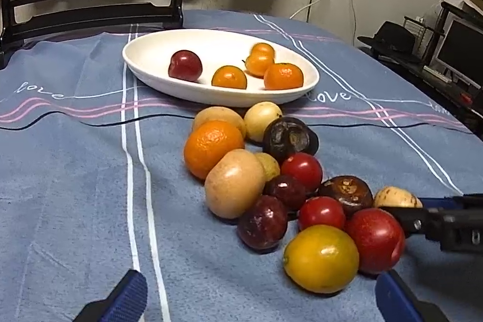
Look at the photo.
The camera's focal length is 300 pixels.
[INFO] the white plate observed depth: 35.3 cm
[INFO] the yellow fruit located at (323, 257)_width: 3.8 cm
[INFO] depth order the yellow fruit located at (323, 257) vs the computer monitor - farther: the computer monitor
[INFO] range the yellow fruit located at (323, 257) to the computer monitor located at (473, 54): 159.7 cm
